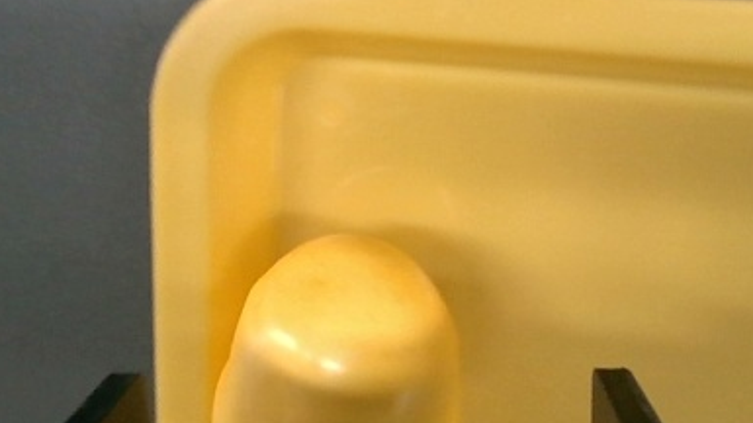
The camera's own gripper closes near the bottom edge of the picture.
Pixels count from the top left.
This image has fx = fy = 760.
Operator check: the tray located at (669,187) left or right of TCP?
I'd say right.

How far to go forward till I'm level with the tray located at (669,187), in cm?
About 3.9 cm.

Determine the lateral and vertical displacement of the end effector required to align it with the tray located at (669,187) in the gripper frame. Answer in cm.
Go 7.6 cm right and 4.5 cm up.

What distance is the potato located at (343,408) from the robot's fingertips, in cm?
0.8 cm, roughly.

